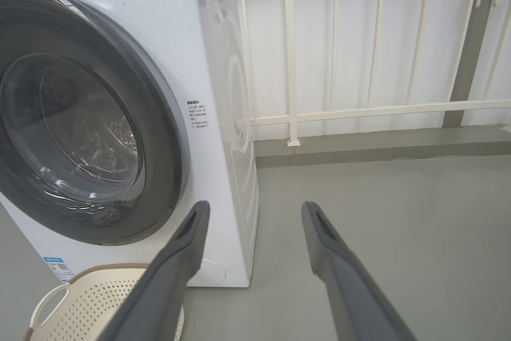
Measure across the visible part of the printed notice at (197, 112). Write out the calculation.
Actual size: about 4.5 cm
Endpoints: (195, 100), (200, 128)
Size in pixels = sqrt((200 - 195)^2 + (128 - 100)^2) = 28 px
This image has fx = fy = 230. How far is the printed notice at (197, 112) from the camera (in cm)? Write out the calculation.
Distance from the camera = focal length * actual size / size in pixels = 230 * 4.5 / 28 = 37.0 cm
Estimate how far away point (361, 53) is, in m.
1.008
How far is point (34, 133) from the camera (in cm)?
47.9
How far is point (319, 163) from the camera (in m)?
1.122
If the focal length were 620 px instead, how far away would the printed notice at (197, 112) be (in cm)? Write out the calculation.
Distance from the camera = focal length * actual size / size in pixels = 620 * 4.5 / 28 = 99.6 cm
